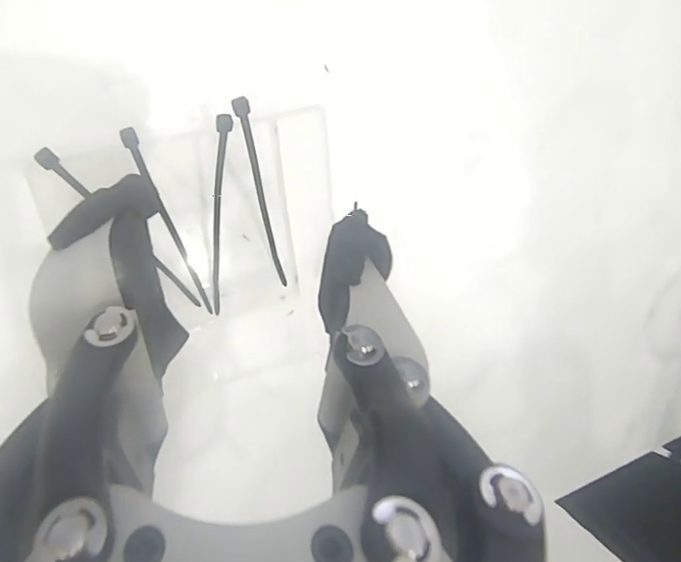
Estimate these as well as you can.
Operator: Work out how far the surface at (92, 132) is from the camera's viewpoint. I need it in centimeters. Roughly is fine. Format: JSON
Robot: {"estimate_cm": 14}
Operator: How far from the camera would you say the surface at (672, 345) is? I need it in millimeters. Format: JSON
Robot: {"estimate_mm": 361}
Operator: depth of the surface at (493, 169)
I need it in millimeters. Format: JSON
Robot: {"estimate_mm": 233}
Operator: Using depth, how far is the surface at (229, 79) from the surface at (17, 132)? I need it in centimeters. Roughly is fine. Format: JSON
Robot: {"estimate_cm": 8}
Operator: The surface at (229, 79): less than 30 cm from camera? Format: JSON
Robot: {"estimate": true}
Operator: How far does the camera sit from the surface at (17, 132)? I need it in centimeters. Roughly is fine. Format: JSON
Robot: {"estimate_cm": 13}
